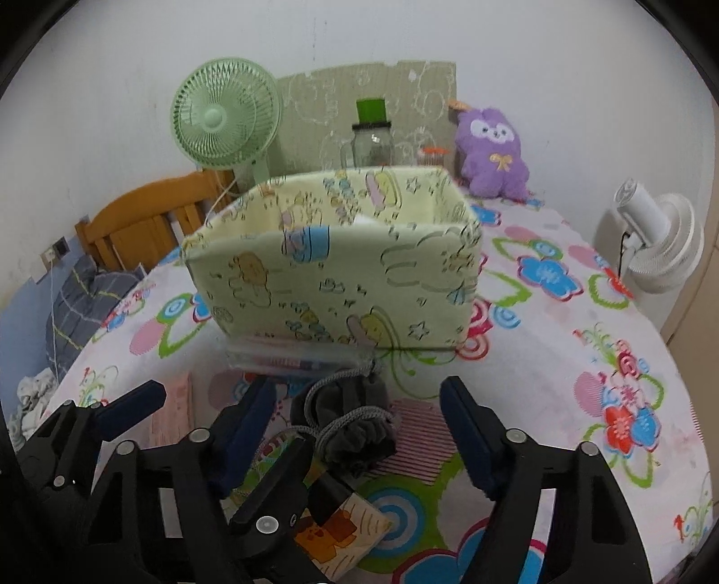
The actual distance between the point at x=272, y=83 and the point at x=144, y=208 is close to 65.9 cm.
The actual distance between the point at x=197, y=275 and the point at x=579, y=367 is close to 29.0 cm.
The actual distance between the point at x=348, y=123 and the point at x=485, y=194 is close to 33.8 cm.
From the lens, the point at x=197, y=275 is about 16.8 cm away.
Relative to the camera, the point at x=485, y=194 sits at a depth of 43.2 cm.
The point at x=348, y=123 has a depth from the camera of 51.8 cm.
